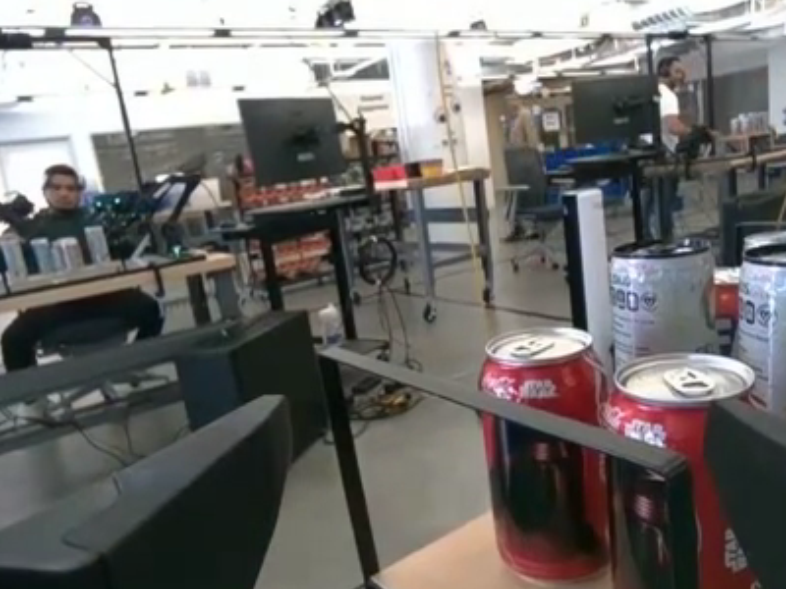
Measure how far the red cola can at <543, 374> is from the gripper's fingertips. Measure in mm. A rough figure will do. I'd put it at 194 mm.
